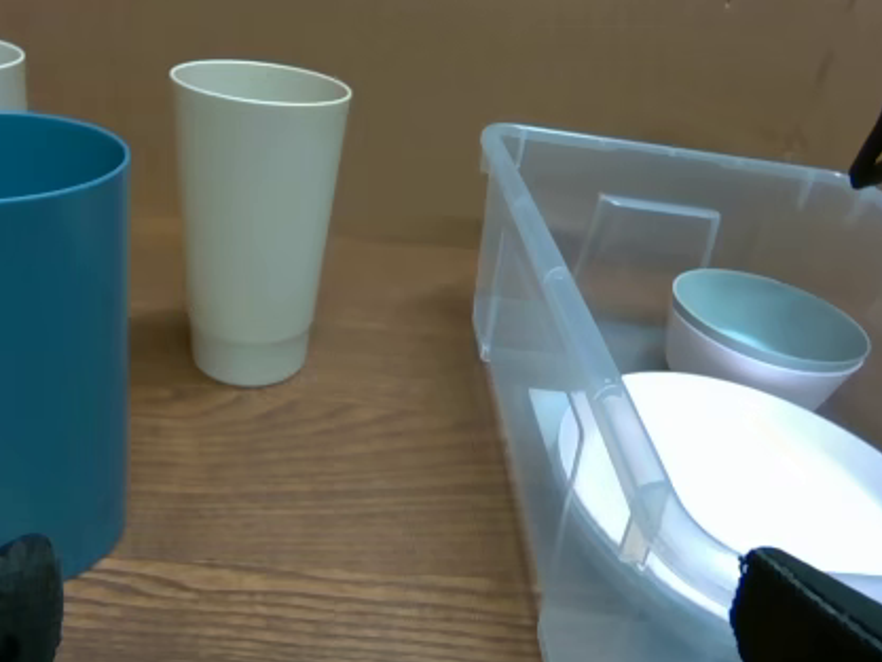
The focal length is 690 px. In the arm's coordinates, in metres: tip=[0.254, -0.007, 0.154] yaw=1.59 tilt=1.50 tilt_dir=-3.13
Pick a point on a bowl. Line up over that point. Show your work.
Bowl: pixel (756, 335)
Where the gripper would land: below the image
Gap right in the image: about 0.240 m
Gap up in the image: about 0.305 m
Image right, in the arm's axes = (cos(yaw), sin(yaw)) = (cos(1.59), sin(1.59)) = (-0.019, 1.000)
Image up, in the arm's axes = (-sin(yaw), cos(yaw)) = (-1.000, -0.019)
Move = gap right * image right + gap up * image up = 0.240 * (-0.019, 1.000) + 0.305 * (-1.000, -0.019) = (-0.310, 0.234) m
New position = tip + move = (0.254, -0.007) + (-0.310, 0.234) = (-0.056, 0.227) m
Distance to move = sqrt((-0.310)^2 + 0.234^2) = 0.388 m
Lined up already (within 0.02 m)? 0.388 >= 0.02, so no
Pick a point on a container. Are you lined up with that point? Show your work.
Container: pixel (616, 212)
Where the gripper would land: below the image
Gap right in the image: about 0.163 m
Gap up in the image: about 0.399 m
Image right, in the arm's axes = (cos(yaw), sin(yaw)) = (cos(1.59), sin(1.59)) = (-0.019, 1.000)
Image up, in the arm's axes = (-sin(yaw), cos(yaw)) = (-1.000, -0.019)
Move = gap right * image right + gap up * image up = 0.163 * (-0.019, 1.000) + 0.399 * (-1.000, -0.019) = (-0.402, 0.155) m
New position = tip + move = (0.254, -0.007) + (-0.402, 0.155) = (-0.148, 0.148) m
Distance to move = sqrt((-0.402)^2 + 0.155^2) = 0.431 m
Lined up (within 0.02 m)? 0.431 >= 0.02, so no
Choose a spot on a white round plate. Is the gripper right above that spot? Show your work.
White round plate: pixel (785, 485)
Where the gripper would land: below the image
Gap right in the image: about 0.219 m
Gap up in the image: about 0.198 m
Image right, in the arm's axes = (cos(yaw), sin(yaw)) = (cos(1.59), sin(1.59)) = (-0.019, 1.000)
Image up, in the arm's axes = (-sin(yaw), cos(yaw)) = (-1.000, -0.019)
Move = gap right * image right + gap up * image up = 0.219 * (-0.019, 1.000) + 0.198 * (-1.000, -0.019) = (-0.202, 0.215) m
New position = tip + move = (0.254, -0.007) + (-0.202, 0.215) = (0.052, 0.208) m
Distance to move = sqrt((-0.202)^2 + 0.215^2) = 0.295 m
Lined up (within 0.02 m)? 0.295 >= 0.02, so no
